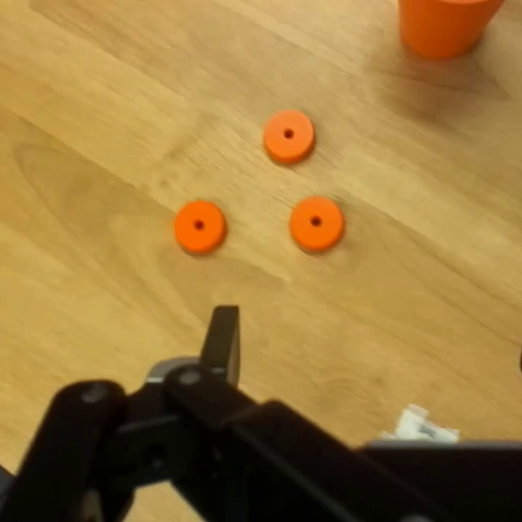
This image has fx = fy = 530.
Which side of the orange cup do I nudge, left or right, so it ends up farther from the middle of the image?
left

If this photo were mirrored side-to-side, on which side of centre would the orange cup be: left or right?
left

If the gripper ignored the item closer to the image's top edge, which of the orange disc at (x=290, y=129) or the orange cup would it pick?
the orange disc

